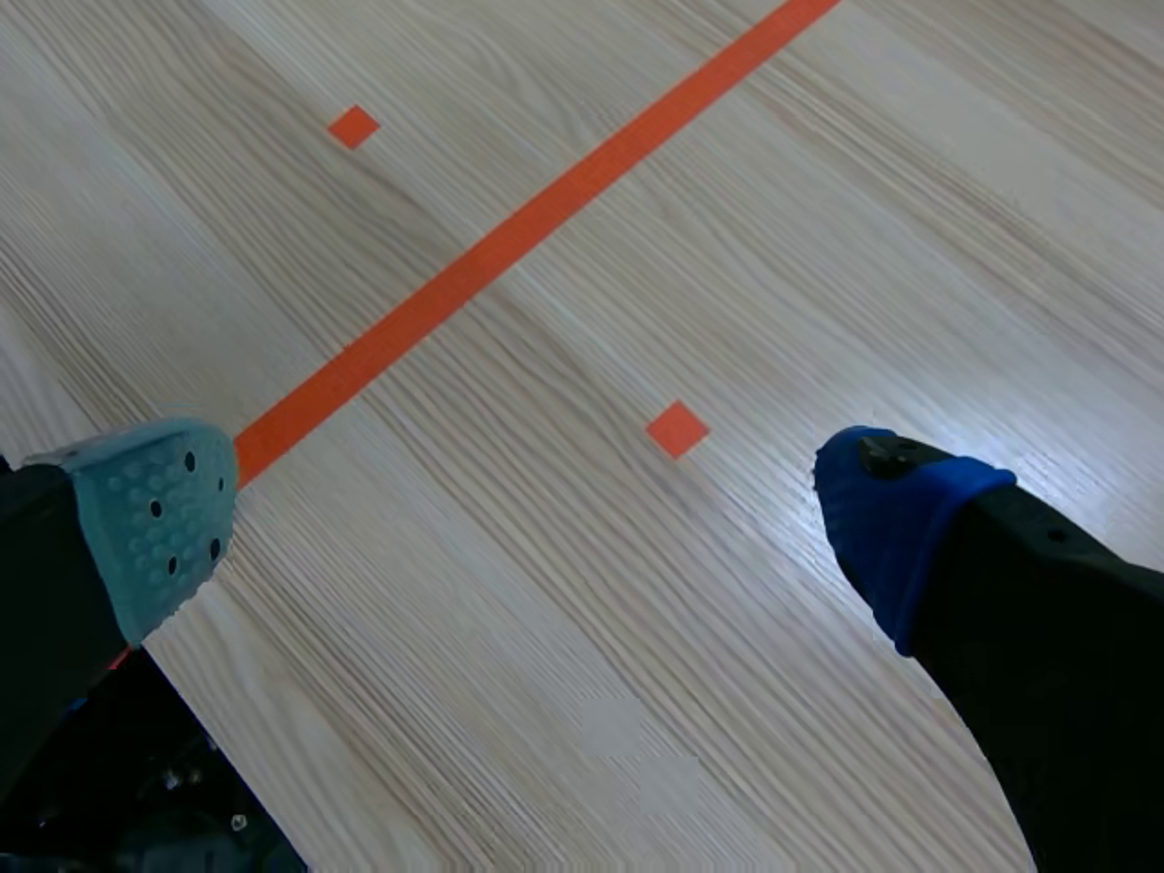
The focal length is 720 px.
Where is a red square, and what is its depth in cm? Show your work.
Pixel: (677, 428)
Opposite edges: (661, 446), (693, 414)
Apparent size = sqrt((693 - 661)^2 + (446 - 414)^2) = 45 px
Physical size ≈ 1.9 cm
Distance = focal length * physical size / apparent size = 720 * 1.9 / 45 = 30.4 cm
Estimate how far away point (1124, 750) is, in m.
0.063
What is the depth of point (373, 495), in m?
0.287
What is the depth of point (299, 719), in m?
0.260
